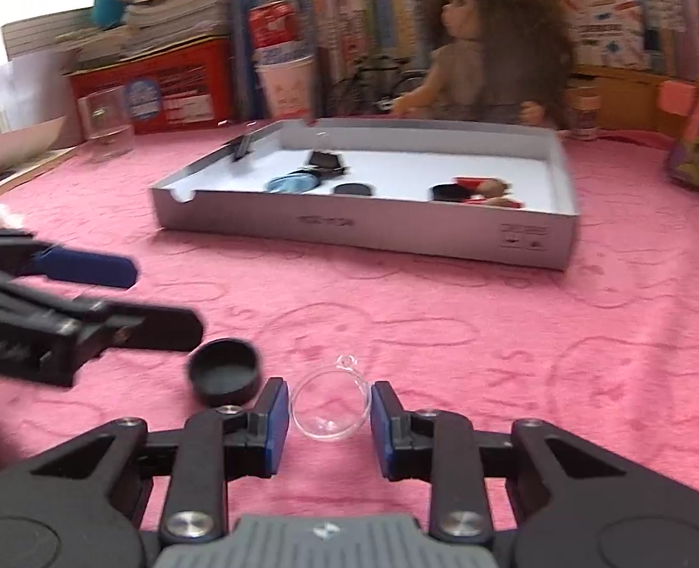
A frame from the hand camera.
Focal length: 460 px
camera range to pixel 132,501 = 7.0 centimeters.
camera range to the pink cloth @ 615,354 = 19.3 centimeters.
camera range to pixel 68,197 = 46.8 centimeters.
